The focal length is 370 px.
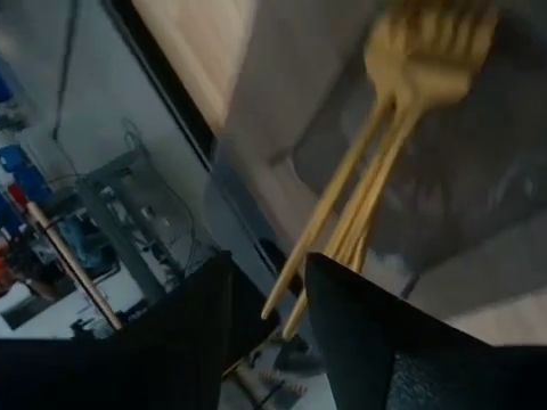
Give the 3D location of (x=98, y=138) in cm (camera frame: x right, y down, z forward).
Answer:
(-147.6, -56.2, 298.5)

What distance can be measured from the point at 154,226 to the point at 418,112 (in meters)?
2.817

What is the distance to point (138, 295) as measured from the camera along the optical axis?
8.750ft

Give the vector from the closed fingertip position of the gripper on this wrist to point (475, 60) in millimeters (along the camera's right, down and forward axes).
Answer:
(68, -69, 21)

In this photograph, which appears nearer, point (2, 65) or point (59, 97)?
point (59, 97)

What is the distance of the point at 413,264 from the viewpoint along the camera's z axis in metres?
0.247

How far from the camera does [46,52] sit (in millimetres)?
2853

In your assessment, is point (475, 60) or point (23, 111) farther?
point (23, 111)

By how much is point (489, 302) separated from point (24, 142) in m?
4.531

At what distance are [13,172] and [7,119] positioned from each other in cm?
57.6

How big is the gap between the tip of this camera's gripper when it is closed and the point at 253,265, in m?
0.136

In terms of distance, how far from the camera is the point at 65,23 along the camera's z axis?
232.3cm

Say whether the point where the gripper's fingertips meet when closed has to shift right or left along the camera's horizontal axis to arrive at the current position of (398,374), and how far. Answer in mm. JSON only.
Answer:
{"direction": "right", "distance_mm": 19}

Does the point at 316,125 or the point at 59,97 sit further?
the point at 59,97

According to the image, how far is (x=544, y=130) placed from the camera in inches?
6.31

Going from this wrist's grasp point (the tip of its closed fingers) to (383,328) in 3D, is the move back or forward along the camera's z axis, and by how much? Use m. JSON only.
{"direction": "back", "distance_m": 0.045}

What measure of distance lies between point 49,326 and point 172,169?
77.18 inches

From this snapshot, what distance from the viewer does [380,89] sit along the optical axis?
156mm

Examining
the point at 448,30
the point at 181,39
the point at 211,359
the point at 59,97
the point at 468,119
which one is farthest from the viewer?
the point at 59,97

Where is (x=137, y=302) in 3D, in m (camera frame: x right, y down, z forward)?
(-1.017, 0.726, 2.656)

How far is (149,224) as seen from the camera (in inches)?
107.26

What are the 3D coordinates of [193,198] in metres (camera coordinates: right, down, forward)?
(-0.516, -0.040, 2.316)

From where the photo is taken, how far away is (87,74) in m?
2.489

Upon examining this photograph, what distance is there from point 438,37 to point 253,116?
168 mm

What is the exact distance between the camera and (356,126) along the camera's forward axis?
0.222 meters

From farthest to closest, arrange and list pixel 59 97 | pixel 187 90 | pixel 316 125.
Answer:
pixel 59 97
pixel 187 90
pixel 316 125

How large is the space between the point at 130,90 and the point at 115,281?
1366mm
